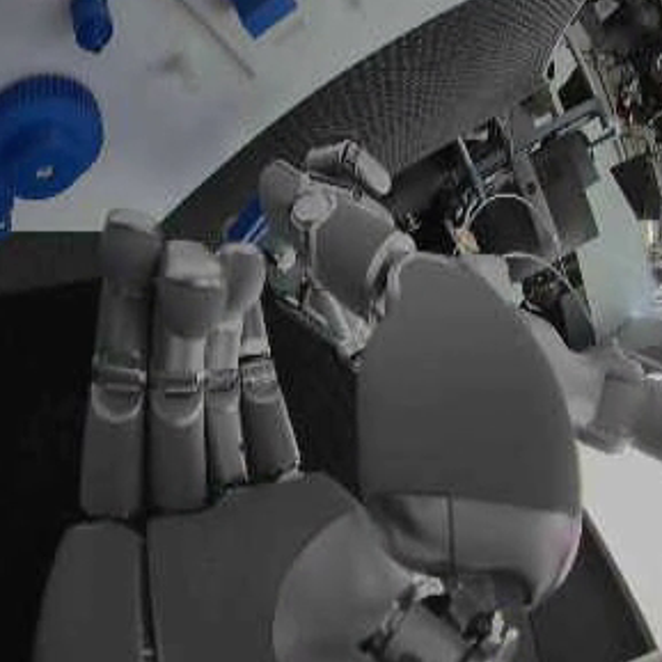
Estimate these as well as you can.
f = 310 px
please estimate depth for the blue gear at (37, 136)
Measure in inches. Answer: 3 in.
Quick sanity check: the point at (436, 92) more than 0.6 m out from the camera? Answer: No.
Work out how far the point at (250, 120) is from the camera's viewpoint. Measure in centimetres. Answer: 19 cm.
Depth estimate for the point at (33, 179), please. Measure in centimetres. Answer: 9 cm.
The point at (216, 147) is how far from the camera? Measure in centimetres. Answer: 20 cm.
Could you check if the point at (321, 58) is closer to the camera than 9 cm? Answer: No.
